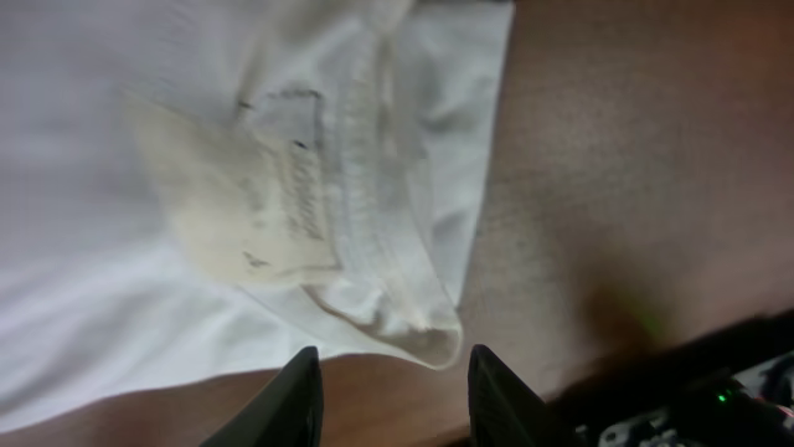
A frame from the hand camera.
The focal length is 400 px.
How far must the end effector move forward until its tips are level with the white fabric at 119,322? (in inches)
about 2.6 in

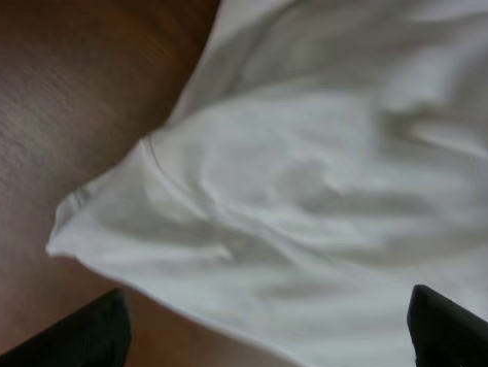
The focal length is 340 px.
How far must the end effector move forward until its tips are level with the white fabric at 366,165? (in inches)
about 4.0 in

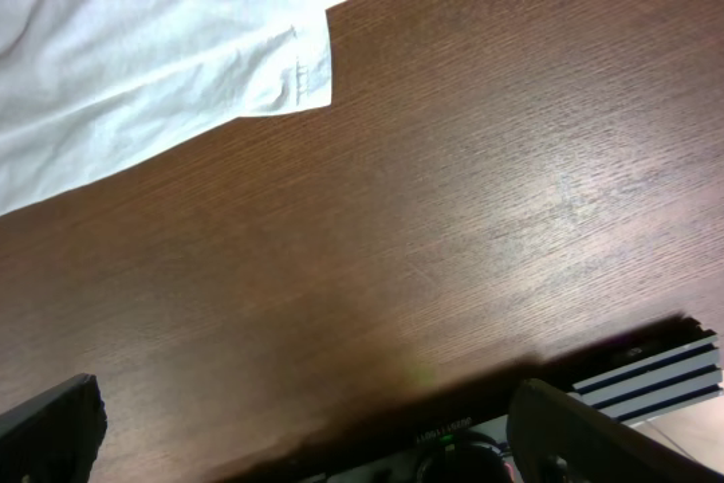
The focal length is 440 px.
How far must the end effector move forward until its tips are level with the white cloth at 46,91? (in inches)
about 7.6 in

